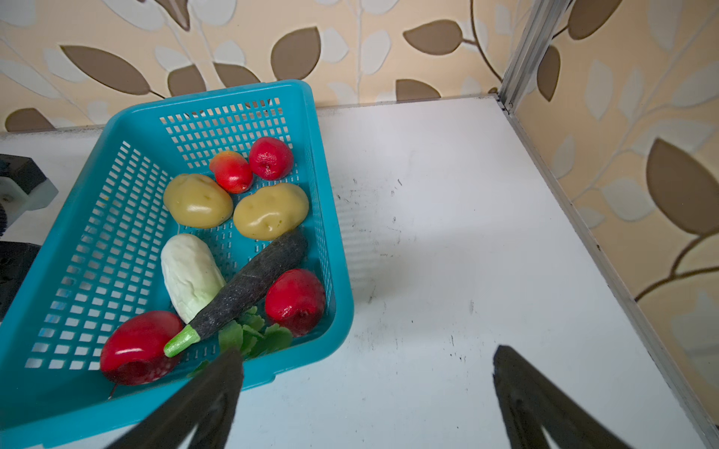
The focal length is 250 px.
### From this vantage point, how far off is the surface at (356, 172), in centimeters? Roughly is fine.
41

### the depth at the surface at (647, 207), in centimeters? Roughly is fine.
32

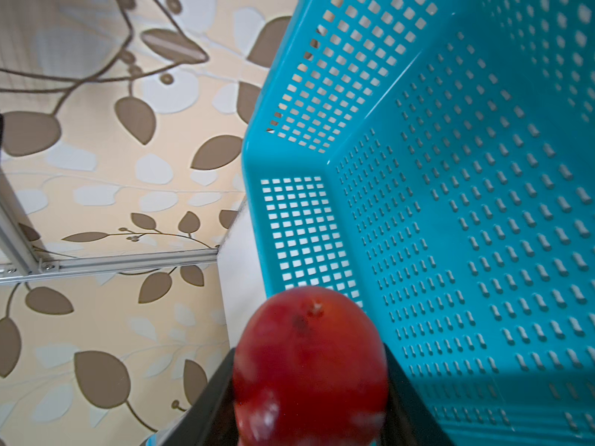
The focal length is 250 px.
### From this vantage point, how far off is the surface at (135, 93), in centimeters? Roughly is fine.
36

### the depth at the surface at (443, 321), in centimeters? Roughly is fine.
20

